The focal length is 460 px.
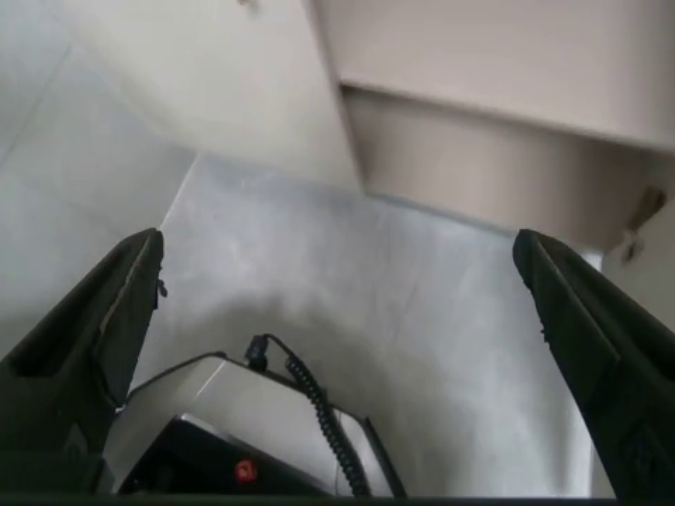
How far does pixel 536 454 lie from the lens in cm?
75.6

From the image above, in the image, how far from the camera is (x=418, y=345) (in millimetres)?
829

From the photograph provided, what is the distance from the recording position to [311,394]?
745 mm

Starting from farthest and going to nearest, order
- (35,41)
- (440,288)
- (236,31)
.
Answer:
(440,288), (35,41), (236,31)

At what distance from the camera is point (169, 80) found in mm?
602

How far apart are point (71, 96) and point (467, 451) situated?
85.8 centimetres

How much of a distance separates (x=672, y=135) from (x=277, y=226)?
0.649 meters

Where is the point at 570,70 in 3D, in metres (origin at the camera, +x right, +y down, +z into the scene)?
(0.254, -0.199, 0.516)

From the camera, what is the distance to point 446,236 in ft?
2.799

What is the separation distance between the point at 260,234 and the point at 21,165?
0.434 meters

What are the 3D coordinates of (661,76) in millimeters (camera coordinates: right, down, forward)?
(336, -184, 496)

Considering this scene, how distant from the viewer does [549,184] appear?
765 mm

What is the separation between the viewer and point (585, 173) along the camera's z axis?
0.756 metres

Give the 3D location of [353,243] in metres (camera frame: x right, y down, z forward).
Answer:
(0.030, -0.018, 0.893)

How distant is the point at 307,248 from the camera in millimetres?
912

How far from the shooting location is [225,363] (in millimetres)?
761

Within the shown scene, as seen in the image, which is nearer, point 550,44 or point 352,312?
point 550,44

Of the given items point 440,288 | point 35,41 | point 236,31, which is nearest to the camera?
point 236,31

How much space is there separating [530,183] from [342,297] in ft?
1.247

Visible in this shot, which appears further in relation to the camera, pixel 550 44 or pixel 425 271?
pixel 425 271

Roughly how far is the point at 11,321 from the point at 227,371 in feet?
1.192

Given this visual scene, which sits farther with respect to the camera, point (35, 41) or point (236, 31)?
point (35, 41)

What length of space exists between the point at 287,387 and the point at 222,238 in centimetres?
36.1
